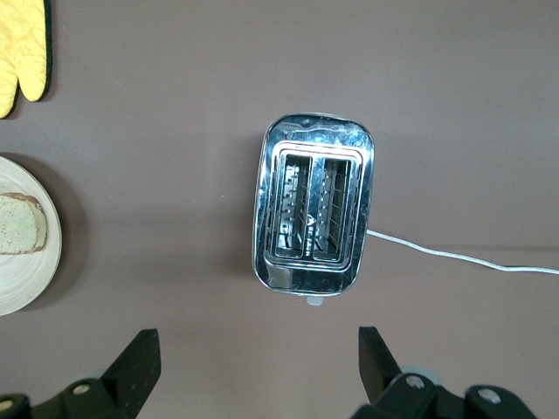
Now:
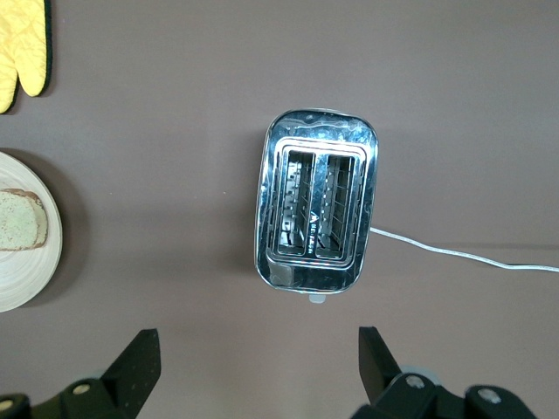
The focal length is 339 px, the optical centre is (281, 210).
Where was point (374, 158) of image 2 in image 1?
[370, 161]
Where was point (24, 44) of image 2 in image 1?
[24, 50]
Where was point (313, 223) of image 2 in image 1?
[310, 226]
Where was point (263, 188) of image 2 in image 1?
[260, 191]
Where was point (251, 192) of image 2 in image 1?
[248, 195]
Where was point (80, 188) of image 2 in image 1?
[80, 192]
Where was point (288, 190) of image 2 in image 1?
[286, 193]
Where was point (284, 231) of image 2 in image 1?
[282, 234]
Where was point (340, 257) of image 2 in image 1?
[337, 259]
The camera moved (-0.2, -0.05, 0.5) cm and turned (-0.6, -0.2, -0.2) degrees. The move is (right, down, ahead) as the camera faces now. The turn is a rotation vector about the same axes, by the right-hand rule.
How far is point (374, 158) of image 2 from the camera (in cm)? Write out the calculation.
Match in image 1: (370, 161)
Lens distortion: small
Corrected for the turn = (370, 161) rotated by (0.6, 0.2, 0.2) degrees = (372, 158)
Parallax in x = 372 - 374 = -2 px, too small to triangulate
Depth by eye: about 44.4 cm
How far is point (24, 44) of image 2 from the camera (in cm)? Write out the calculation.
Match in image 1: (24, 50)
Lens distortion: small
Corrected for the turn = (24, 50) rotated by (0.6, 0.2, 0.2) degrees = (25, 45)
Parallax in x = 25 - 24 = 1 px, too small to triangulate
Depth by eye: about 56.5 cm
